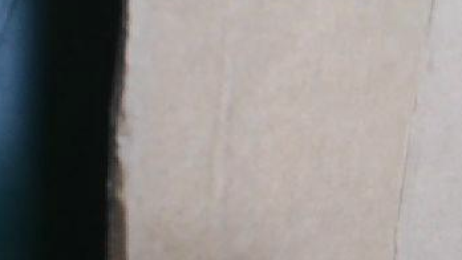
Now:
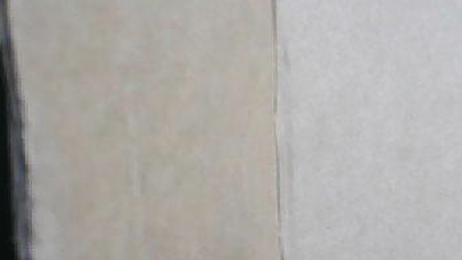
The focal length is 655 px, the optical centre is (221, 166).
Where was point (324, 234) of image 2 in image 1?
[433, 233]
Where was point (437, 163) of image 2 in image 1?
out of view
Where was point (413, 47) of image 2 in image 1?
out of view
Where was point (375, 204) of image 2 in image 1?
out of view
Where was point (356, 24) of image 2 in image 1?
out of view
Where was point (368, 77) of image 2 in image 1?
out of view
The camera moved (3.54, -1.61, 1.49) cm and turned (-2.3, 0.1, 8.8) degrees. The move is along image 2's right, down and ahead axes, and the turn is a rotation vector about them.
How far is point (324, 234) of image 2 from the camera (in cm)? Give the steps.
In image 1: (433, 233)
Lens distortion: small
With the camera's turn undone = (433, 233) rotated by (2.3, -0.1, -8.8) degrees = (437, 174)
Disparity in x = 437 - 324 = 113 px
Pixels from centre = 437 - 221 = 216 px
Depth = (focal length × move right - pixels from centre × move ahead) / disparity = (655 × 3.54 - 216 × 1.49) / 113 = (2318.7 - 321.84) / 113 = 1996.86 / 113 = 17.7 cm
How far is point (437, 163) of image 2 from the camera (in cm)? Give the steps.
In image 1: out of view, so can't triangulate
Depth ≈ 20.2 cm
